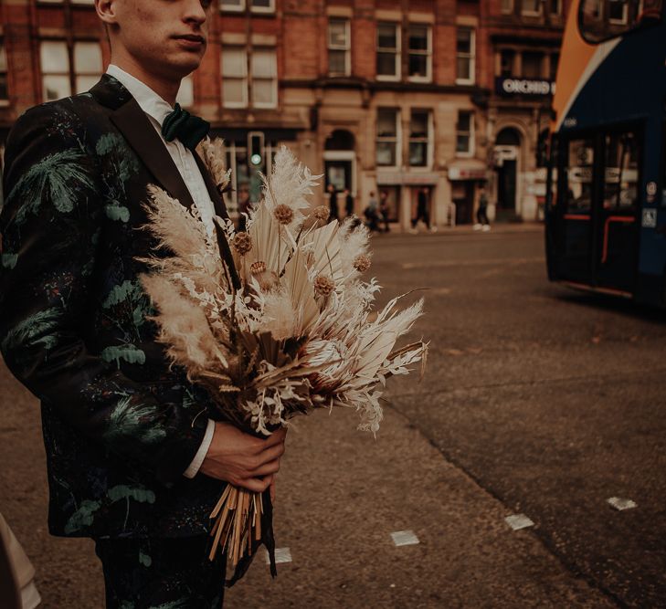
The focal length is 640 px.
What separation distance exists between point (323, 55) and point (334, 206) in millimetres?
7829

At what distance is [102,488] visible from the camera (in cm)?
137

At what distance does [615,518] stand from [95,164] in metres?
3.01

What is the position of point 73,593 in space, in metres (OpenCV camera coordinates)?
(-1.09, 1.22, 2.70)

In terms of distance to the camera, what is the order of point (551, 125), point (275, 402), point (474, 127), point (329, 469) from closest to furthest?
1. point (275, 402)
2. point (329, 469)
3. point (551, 125)
4. point (474, 127)

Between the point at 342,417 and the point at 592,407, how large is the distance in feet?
6.23

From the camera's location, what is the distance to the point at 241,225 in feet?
5.96

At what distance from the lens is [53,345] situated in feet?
3.95

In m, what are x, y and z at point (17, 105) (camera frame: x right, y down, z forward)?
(-12.37, -7.81, 25.16)

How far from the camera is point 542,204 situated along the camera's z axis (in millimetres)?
31703

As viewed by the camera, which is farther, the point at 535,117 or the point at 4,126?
the point at 535,117

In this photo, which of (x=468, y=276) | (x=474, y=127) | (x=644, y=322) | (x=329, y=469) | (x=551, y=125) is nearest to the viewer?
(x=329, y=469)

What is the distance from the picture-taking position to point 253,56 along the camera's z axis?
27000 millimetres

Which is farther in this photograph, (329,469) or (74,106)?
(329,469)

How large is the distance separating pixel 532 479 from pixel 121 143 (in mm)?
3090

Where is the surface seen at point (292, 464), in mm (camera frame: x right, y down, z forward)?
(-247, 984, 3947)

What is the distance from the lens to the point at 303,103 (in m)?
27.7

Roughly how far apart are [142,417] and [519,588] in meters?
2.06

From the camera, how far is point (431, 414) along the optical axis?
4.71m

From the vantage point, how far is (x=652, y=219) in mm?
7770

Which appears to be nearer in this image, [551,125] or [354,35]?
[551,125]

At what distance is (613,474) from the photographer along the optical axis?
3.71 meters

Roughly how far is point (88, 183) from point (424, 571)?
228cm
